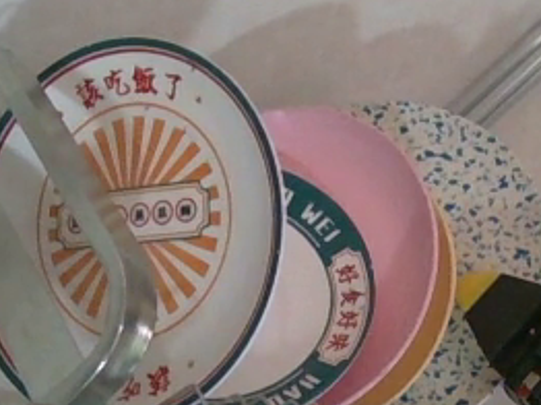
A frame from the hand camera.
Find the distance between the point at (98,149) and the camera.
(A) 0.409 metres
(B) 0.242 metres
A
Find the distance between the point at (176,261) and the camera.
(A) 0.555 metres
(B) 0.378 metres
B
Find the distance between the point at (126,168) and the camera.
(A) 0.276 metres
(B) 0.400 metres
B
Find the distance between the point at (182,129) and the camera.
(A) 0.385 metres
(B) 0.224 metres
A
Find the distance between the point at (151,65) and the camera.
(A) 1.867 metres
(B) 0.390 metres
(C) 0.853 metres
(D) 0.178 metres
B
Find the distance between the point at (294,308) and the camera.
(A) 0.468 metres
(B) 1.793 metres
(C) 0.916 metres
A
